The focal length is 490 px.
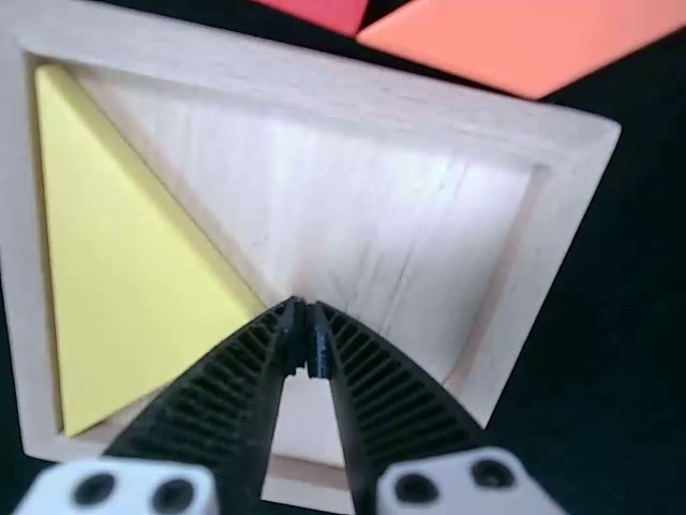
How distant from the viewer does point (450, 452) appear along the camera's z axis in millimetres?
83

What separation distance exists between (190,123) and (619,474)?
0.172 metres

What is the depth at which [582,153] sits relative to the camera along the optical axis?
11.5cm

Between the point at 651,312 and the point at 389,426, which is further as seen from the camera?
the point at 651,312

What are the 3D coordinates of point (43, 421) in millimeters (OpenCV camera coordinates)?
(-97, 56, 161)

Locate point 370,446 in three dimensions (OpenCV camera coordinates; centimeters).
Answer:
(0.6, 3.4, 8.6)

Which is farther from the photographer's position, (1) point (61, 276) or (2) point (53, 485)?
(1) point (61, 276)

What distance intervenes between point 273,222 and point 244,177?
15mm

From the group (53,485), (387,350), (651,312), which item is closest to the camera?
(53,485)

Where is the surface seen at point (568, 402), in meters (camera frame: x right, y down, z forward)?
(0.070, 0.046, 0.149)

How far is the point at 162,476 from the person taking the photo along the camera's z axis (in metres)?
0.075

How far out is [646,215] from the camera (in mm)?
122

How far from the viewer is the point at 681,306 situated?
132mm

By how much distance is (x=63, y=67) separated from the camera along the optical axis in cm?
11.9

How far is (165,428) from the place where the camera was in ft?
0.292

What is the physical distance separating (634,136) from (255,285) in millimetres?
105

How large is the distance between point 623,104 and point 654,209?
2.9 cm

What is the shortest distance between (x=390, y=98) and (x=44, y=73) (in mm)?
83

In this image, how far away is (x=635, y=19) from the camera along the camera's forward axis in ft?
0.307

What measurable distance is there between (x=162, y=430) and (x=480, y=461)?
0.056 m

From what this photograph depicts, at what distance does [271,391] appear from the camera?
0.106 meters

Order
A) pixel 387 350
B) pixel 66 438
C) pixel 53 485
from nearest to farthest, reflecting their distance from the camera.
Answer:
pixel 53 485, pixel 387 350, pixel 66 438

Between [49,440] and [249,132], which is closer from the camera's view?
[249,132]
